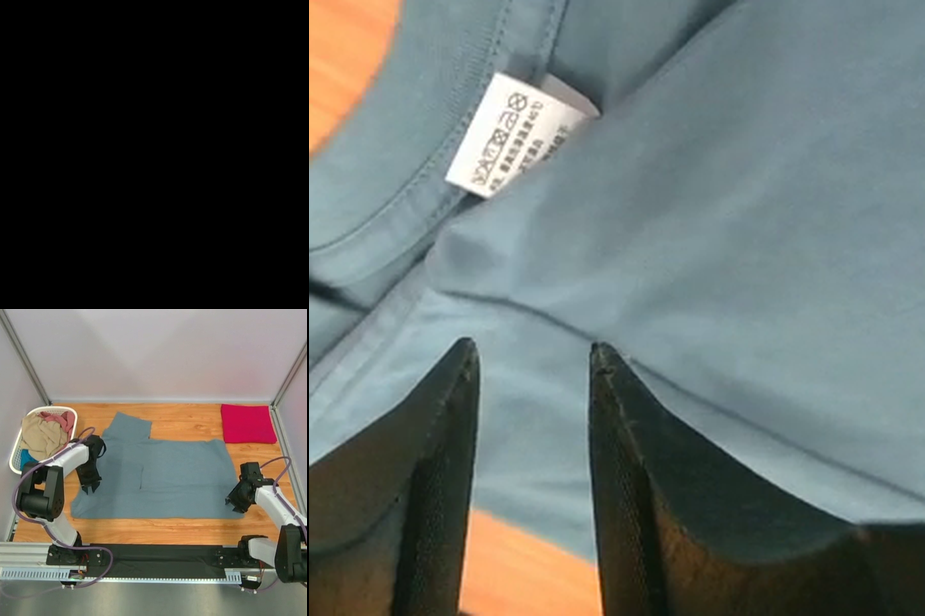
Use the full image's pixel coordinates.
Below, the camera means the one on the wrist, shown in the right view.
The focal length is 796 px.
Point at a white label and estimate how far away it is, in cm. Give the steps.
Pixel: (519, 132)
Opposite edges: (484, 98), (537, 163)
Size in the image = √((537 - 484)² + (163 - 98)²) = 84 px
Actual size ≈ 1.6 cm
Depth = focal length · actual size / size in the image = 796 · 1.6 / 84 = 15.2 cm
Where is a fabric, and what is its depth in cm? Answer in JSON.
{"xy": [850, 169], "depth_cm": 14.2}
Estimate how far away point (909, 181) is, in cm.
14.1
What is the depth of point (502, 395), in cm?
21.0
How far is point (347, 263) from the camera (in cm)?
18.7
